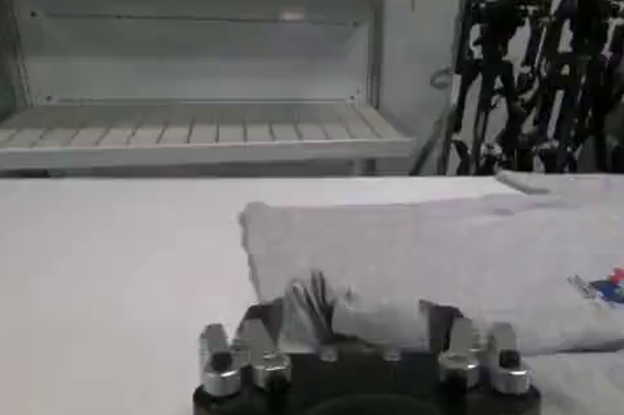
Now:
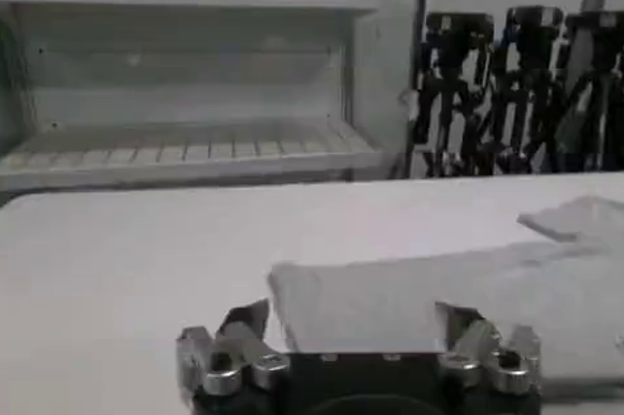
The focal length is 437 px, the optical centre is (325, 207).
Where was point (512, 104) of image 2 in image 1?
[561, 91]
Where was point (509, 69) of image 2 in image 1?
[561, 50]
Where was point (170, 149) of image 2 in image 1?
[174, 130]
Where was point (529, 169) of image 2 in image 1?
[574, 165]
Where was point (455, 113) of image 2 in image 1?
[497, 99]
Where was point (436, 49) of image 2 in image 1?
[477, 25]
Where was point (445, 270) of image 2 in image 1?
[519, 312]
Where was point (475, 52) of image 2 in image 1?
[525, 28]
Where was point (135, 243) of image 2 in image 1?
[106, 253]
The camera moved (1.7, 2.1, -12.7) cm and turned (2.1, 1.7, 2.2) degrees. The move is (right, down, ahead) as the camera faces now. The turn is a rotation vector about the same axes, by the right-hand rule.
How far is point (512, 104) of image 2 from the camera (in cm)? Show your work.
Same point in image 1: (561, 91)
Lens distortion: small
Corrected for the turn = (561, 91) rotated by (-2.1, -1.7, -2.2) degrees = (538, 101)
Disparity in x = 538 - 512 = 26 px
Pixels from centre = 538 - 325 = 213 px
Depth = (focal length × move right - pixels from centre × move ahead) / disparity = (437 × 1.7 - 213 × (-12.7)) / 26 = (742.9 - (-2705.1)) / 26 = 3448 / 26 = 132.6 cm
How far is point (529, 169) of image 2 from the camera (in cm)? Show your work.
Same point in image 1: (574, 165)
Lens distortion: small
Corrected for the turn = (574, 165) rotated by (-2.1, -1.7, -2.2) degrees = (555, 173)
Disparity in x = 555 - 529 = 26 px
Pixels from centre = 555 - 325 = 230 px
Depth = (focal length × move right - pixels from centre × move ahead) / disparity = (437 × 1.7 - 230 × (-12.7)) / 26 = (742.9 - (-2921)) / 26 = 3663.9 / 26 = 140.9 cm
